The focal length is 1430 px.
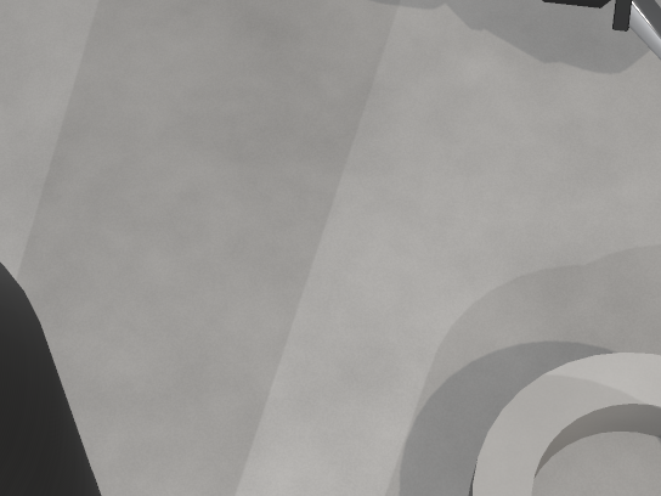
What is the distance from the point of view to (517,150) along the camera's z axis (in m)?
0.574

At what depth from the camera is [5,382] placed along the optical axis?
25.2cm

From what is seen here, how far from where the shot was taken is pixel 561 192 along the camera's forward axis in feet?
1.851

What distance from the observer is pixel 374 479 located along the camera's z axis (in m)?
0.503

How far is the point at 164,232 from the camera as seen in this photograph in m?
0.553

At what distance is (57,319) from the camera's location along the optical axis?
0.533 metres

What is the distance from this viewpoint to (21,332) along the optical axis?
0.861 feet

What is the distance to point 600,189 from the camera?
56.5 centimetres

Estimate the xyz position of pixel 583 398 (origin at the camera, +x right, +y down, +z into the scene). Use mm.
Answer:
(87, 51, 494)

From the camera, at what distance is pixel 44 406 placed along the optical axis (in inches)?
10.27
